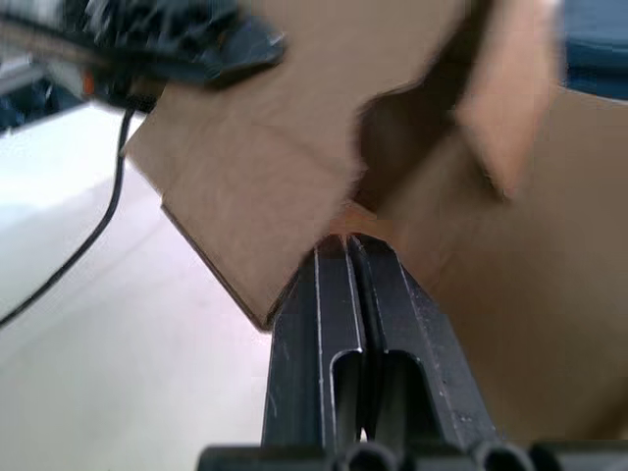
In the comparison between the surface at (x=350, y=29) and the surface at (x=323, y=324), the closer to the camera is the surface at (x=323, y=324).
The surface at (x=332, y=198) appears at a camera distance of 3.7 inches.
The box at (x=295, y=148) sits 4.1 inches from the camera.
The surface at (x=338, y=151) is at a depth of 3.8 inches.
